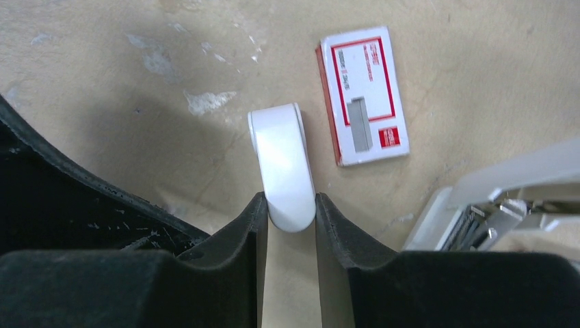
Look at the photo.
[INFO] the point at (42, 108) camera distance: 7 inches
[INFO] farther item, the point at (258, 298) vs the point at (545, 80): The point at (545, 80)
[INFO] more distant: the point at (112, 230) or the point at (223, 315): The point at (112, 230)
[INFO] Euclidean the point at (42, 108)–the point at (112, 230): 5 inches
